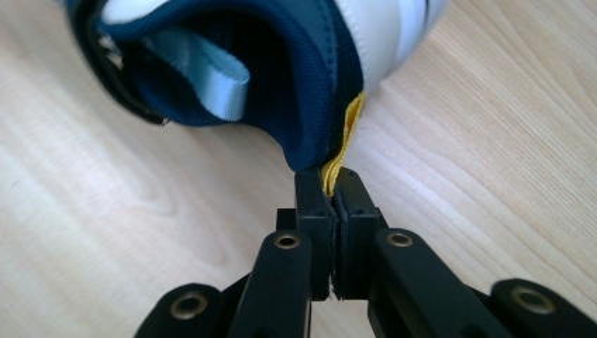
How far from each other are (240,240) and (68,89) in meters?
0.126

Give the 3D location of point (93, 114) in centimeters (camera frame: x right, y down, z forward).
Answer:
(-11.1, -2.9, 16.5)

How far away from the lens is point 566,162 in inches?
7.39

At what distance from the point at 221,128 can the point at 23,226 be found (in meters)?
0.109

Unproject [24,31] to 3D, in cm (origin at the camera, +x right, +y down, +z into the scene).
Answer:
(-15.3, -7.7, 17.1)

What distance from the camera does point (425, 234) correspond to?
0.170m

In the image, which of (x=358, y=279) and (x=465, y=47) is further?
(x=465, y=47)

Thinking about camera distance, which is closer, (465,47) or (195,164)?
(195,164)

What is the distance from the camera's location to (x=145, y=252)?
15.4 cm

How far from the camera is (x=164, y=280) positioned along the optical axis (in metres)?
0.152

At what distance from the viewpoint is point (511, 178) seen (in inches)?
7.19

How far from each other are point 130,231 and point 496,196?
8.05 inches

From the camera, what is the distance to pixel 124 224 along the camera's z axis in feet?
0.511

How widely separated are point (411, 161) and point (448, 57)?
2.93 inches

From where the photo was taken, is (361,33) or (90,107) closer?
(361,33)

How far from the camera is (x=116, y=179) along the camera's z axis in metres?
0.160

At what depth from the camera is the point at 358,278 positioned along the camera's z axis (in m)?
0.079

